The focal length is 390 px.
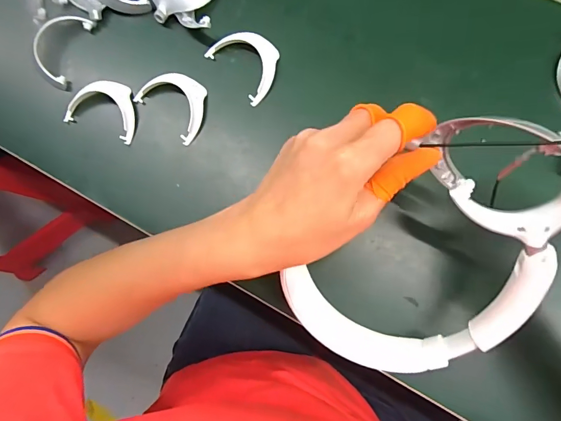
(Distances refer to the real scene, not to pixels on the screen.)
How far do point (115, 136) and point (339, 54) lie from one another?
0.717ft

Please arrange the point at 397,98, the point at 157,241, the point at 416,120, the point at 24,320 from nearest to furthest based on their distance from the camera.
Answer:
the point at 416,120
the point at 157,241
the point at 24,320
the point at 397,98

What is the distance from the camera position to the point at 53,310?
282mm

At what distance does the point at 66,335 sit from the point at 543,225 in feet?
1.081

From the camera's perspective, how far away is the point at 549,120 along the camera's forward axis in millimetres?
317

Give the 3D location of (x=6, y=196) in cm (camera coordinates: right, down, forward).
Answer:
(-79.5, -3.9, 110.1)

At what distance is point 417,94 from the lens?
0.340 meters

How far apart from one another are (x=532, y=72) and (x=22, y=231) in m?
1.287

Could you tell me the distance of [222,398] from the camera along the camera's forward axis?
0.310m

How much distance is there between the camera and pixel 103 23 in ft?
1.227

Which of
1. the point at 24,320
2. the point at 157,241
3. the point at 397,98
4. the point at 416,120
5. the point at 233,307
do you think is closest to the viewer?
the point at 416,120

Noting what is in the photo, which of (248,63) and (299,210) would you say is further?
(248,63)

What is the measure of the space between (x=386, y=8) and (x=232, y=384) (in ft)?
1.211

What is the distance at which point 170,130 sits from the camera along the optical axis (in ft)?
1.136

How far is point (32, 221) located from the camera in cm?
115.4

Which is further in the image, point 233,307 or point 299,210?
point 233,307

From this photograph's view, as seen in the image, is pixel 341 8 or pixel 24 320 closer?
pixel 24 320

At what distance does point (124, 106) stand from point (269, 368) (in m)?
0.295

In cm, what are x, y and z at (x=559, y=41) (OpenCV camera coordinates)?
(23.5, -14.3, 33.2)

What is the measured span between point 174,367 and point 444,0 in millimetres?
529

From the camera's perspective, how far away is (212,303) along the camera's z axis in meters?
0.515

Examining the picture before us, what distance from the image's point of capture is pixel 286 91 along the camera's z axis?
351mm

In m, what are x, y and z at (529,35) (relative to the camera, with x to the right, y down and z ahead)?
(0.214, -0.151, 0.338)
